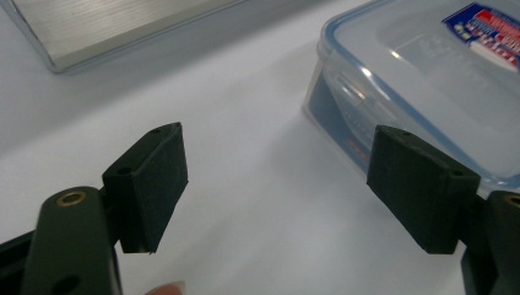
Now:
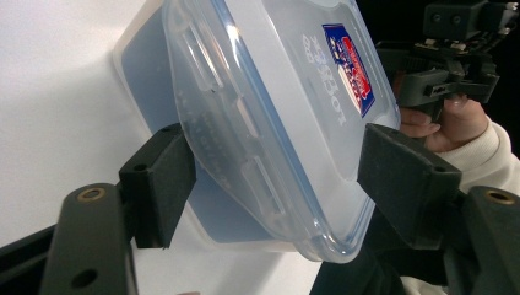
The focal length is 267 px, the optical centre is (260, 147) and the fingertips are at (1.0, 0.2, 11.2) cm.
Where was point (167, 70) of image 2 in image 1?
[334, 103]
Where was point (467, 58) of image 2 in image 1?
out of view
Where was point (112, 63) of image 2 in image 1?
[304, 111]
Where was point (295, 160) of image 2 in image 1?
[427, 124]
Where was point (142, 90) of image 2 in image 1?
[325, 119]
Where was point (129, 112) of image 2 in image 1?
[320, 136]
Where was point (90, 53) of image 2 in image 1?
[292, 111]
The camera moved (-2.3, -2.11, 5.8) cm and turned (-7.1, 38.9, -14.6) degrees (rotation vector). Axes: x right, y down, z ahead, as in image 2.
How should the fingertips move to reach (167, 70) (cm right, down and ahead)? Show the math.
Match in image 1: (334, 103)
Lens distortion: small
With the camera's turn undone = (334, 103) rotated by (7.1, -38.9, 14.6) degrees = (160, 62)
Parallax in y = 62 - 70 = -8 px, too small to triangulate
Estimated depth ≈ 10.0 cm
Right of the camera = (x - centre x) · depth / focal length = (167 - 260) · 10.0 / 267 = -3.5 cm
Down from the camera = (y - centre y) · depth / focal length = (70 - 147) · 10.0 / 267 = -2.9 cm
Offset = (right, down, depth) - fingertips = (-3.5, -2.9, 10.0) - (1.0, 0.2, 11.2) = (-4.5, -3.1, -1.2) cm
Would the fingertips close on that exact spot? no
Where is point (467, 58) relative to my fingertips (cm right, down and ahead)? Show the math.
Match in image 1: out of view, so can't triangulate
Estimated depth ≈ 23.1 cm
Right of the camera ≈ 18.2 cm
Down from the camera ≈ -7.8 cm
Offset = (right, down, depth) - fingertips = (18.2, -7.8, 23.1) - (1.0, 0.2, 11.2) = (17.2, -8.0, 11.9) cm
Would the fingertips close on that exact spot? no
